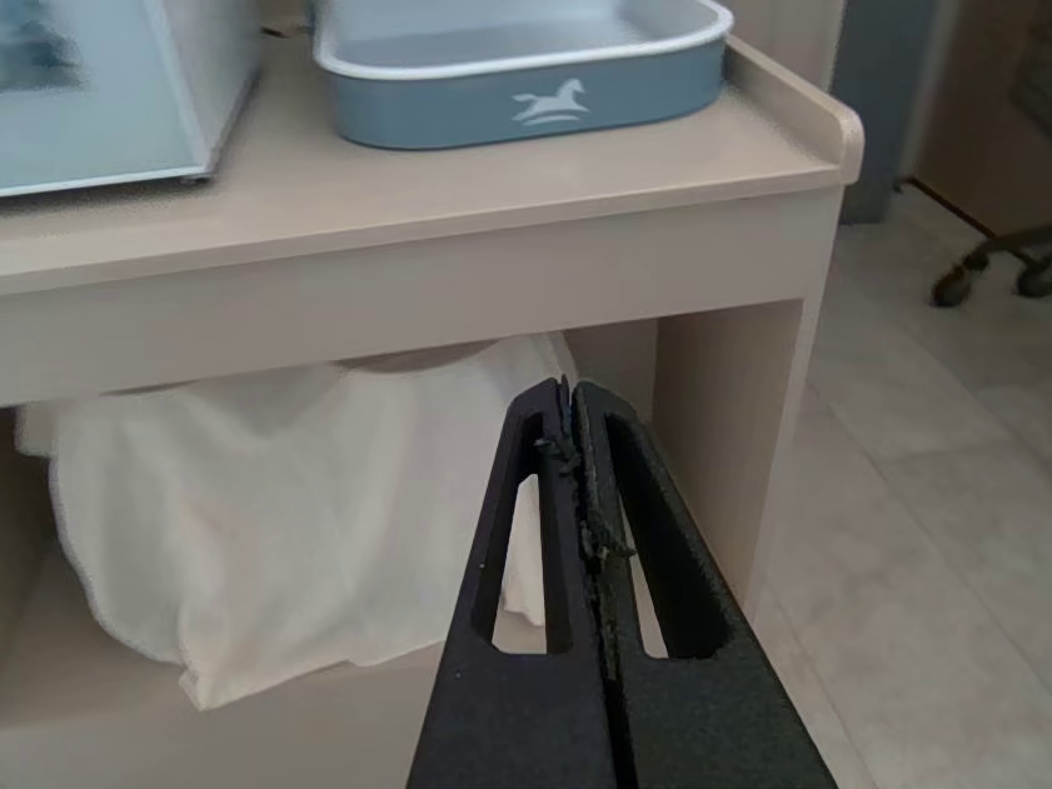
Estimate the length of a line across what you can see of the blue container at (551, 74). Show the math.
Physical size ≈ 31.1 cm
Endpoints: (330, 74), (722, 74)
Size in the image = 722 - 330 = 392 px
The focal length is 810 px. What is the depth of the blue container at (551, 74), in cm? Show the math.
Distance from the camera = focal length × physical size / size in the image = 810 × 31.1 / 392 = 64.3 cm
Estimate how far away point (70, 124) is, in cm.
55.5
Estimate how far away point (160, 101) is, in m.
0.553
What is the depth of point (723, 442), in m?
0.854
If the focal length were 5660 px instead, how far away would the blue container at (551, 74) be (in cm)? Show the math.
Distance from the camera = focal length × physical size / size in the image = 5660 × 31.1 / 392 = 449.0 cm
